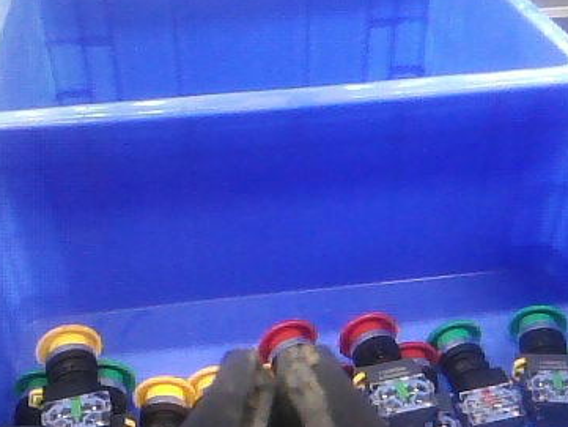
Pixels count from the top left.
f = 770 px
which farther the point at 334,314 or the point at 452,410 - the point at 334,314
camera-to-point at 121,141 distance - 48.3cm
the point at 334,314 → the point at 129,152 length - 18.8cm
depth difference (the point at 435,249 farther than the point at 129,152) - 8.5cm
